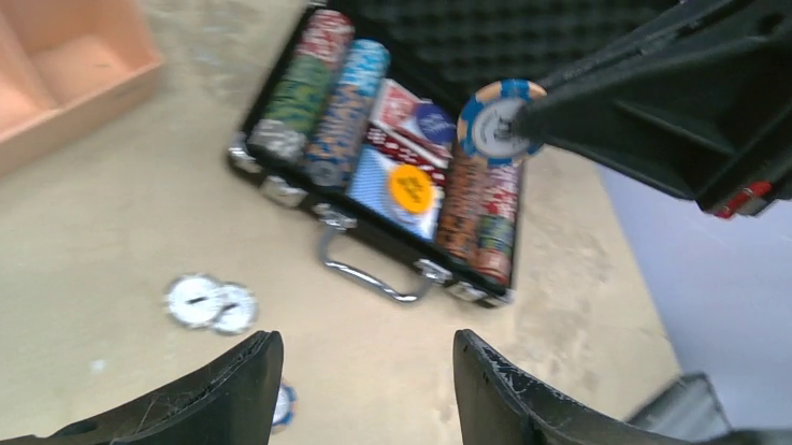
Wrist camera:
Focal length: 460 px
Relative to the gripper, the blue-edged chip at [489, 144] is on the right.
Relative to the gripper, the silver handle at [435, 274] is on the right.
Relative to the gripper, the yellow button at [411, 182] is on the right.
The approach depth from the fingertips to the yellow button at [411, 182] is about 10.3 in.
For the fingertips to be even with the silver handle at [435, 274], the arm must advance 7.6 in.
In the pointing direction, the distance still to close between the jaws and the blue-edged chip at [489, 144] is 3.1 in.
